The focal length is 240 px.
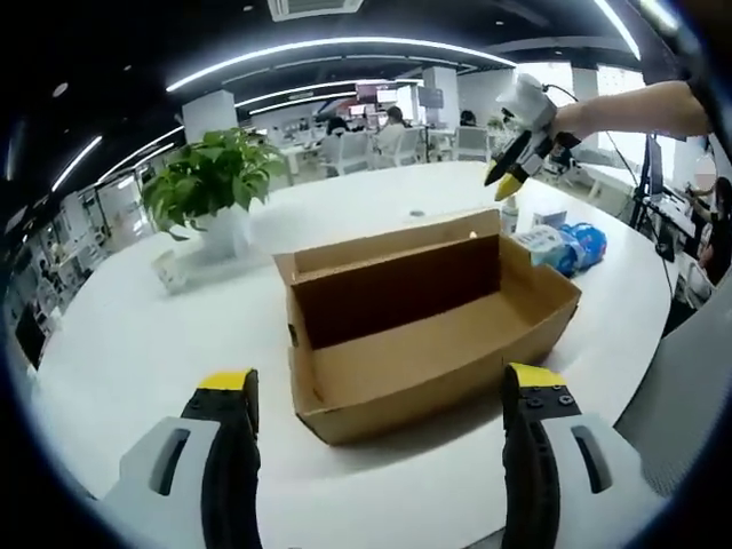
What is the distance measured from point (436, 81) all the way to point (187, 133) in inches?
235.65

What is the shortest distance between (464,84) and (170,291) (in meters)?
7.214

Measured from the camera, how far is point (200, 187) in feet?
1.247

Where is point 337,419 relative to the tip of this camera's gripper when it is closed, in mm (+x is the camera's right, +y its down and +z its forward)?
(-24, 57, 22)

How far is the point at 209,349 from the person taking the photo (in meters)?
0.289

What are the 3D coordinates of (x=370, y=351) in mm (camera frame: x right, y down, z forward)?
(-7, 102, 280)

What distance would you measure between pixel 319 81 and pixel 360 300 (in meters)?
6.521

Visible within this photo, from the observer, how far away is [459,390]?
7.08 inches

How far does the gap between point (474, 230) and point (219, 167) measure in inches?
19.68

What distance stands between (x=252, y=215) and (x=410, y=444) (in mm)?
830

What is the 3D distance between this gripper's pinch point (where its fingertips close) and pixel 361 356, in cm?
16.2

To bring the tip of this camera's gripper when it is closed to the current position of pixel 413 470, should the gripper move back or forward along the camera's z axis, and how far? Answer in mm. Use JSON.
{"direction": "forward", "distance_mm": 34}

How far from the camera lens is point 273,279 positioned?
0.425 meters

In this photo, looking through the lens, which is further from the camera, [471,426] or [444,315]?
[444,315]

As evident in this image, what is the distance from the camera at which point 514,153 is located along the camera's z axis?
311 millimetres

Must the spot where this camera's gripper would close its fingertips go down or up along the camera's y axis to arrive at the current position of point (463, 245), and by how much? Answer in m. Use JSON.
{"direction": "up", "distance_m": 0.078}

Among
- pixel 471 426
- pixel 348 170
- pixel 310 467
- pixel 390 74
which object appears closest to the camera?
pixel 310 467

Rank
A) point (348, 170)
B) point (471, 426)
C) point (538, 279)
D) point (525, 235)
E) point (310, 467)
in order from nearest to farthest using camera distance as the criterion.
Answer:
point (310, 467) → point (471, 426) → point (538, 279) → point (525, 235) → point (348, 170)

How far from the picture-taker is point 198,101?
10.496ft

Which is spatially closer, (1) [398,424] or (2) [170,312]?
(1) [398,424]

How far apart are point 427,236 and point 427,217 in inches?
5.95

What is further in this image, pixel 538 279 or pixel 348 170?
pixel 348 170

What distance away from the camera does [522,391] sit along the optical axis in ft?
0.249

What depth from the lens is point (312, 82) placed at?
461.6 centimetres

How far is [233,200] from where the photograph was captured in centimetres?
45.1

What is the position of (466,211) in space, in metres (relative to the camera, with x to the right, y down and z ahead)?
(0.240, -0.149, 0.605)

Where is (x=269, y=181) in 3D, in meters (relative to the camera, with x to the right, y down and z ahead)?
(-0.259, -0.208, 0.527)
